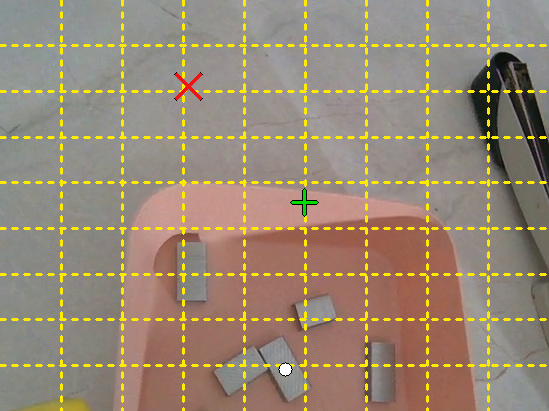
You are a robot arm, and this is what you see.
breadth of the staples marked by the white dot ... 0.012 m
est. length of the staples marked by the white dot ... 0.026 m
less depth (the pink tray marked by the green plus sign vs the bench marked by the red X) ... the pink tray
